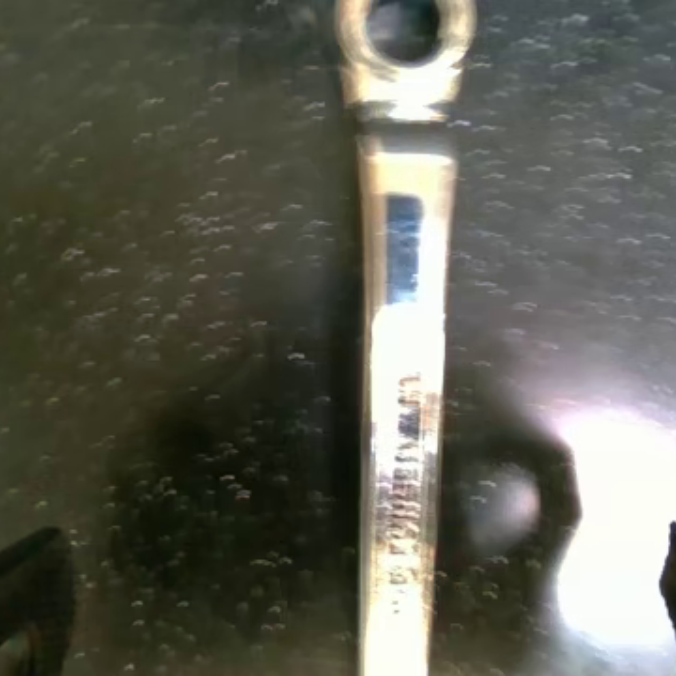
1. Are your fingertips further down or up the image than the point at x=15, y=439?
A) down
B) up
A) down
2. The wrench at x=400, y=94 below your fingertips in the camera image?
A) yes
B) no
B) no
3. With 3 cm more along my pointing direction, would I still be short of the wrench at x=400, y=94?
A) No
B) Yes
B) Yes
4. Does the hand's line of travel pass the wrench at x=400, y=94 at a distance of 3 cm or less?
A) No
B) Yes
A) No
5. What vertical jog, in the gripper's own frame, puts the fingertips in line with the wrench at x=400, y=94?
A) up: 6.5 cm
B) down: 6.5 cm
A) up: 6.5 cm
